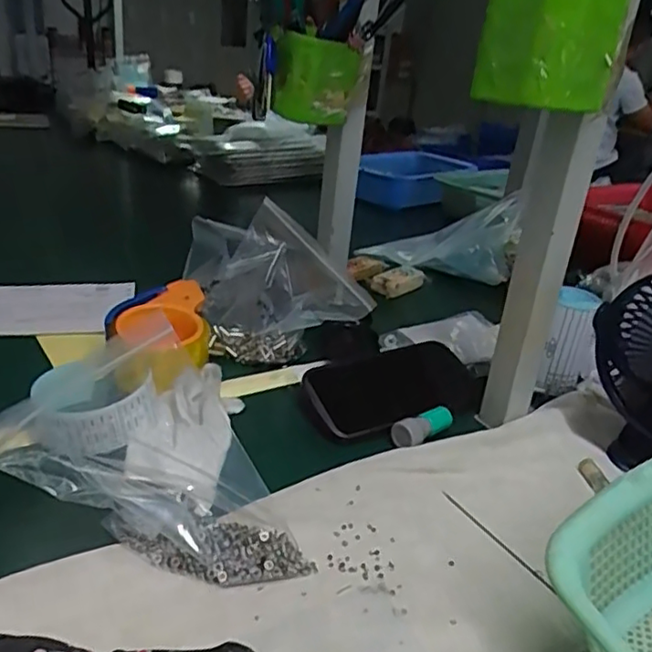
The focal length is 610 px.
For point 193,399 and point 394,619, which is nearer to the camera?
point 394,619

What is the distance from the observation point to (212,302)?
0.737 meters

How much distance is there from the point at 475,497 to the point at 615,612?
136mm

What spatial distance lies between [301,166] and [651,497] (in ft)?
3.750

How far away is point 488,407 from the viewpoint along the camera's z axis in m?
0.559

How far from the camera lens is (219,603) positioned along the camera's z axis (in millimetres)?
370

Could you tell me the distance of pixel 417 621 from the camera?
36.8 centimetres

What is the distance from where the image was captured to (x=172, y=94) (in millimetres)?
2473

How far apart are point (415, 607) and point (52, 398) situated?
33.6cm

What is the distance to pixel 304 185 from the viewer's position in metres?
1.391

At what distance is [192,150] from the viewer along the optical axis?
4.705 ft

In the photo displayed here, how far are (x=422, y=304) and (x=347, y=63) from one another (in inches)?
13.52

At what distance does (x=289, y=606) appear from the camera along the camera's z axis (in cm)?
37.1

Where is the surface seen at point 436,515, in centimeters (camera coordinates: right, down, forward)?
(8.1, 13.9, 45.0)

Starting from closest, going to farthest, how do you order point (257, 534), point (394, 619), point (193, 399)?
1. point (394, 619)
2. point (257, 534)
3. point (193, 399)

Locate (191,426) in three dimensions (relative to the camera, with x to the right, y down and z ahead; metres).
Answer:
(-0.111, 0.083, 0.506)

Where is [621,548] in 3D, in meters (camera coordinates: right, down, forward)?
(0.170, 0.128, 0.353)

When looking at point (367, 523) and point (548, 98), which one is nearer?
point (548, 98)

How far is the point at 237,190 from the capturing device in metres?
1.408

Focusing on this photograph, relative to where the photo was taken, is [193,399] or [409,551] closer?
[409,551]

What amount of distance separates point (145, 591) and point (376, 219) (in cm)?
92.7

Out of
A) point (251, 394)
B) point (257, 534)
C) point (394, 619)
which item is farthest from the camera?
point (251, 394)

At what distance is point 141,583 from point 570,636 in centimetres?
26.0
